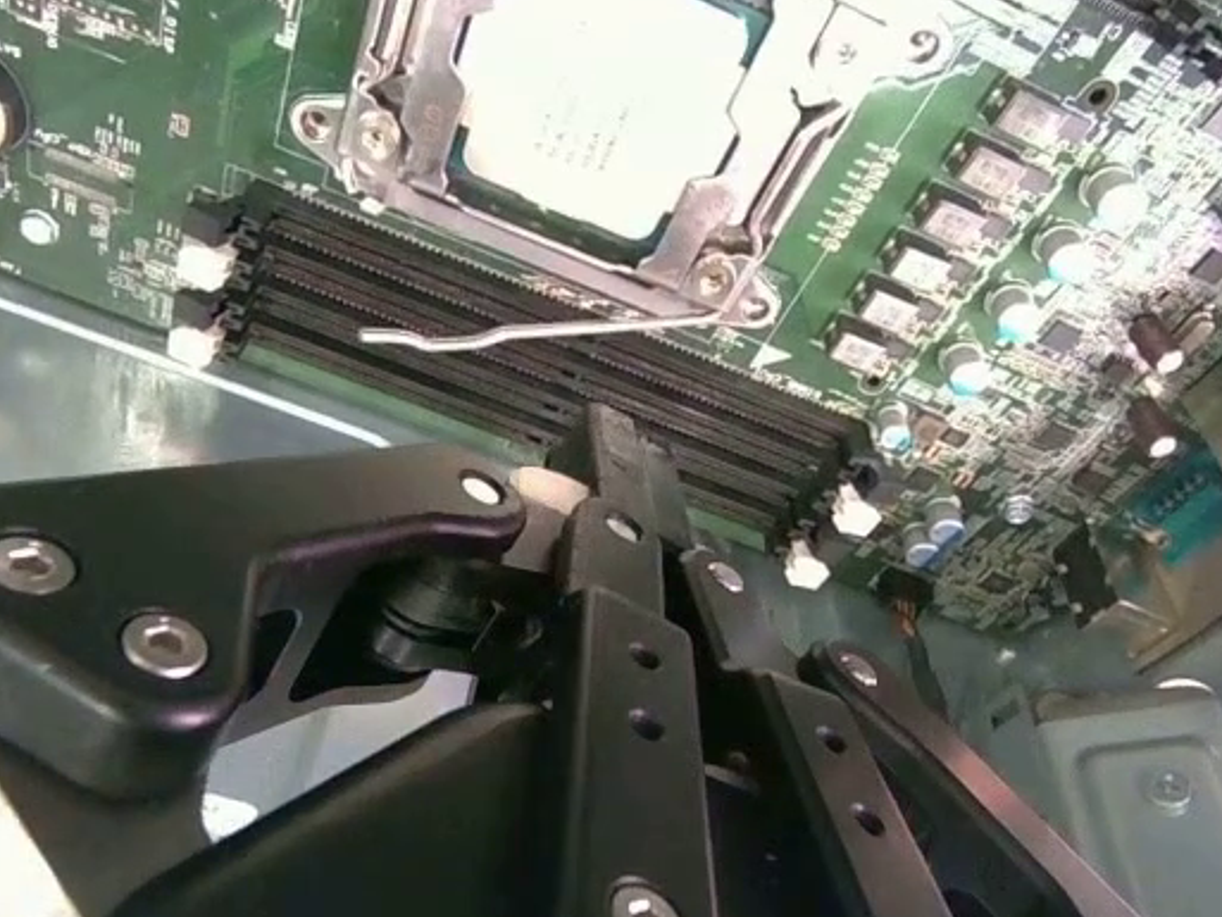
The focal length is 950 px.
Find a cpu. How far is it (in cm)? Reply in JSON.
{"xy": [601, 86], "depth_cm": 16.3}
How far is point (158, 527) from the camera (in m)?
0.080
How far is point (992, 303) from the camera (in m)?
0.188
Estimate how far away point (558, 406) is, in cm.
21.9
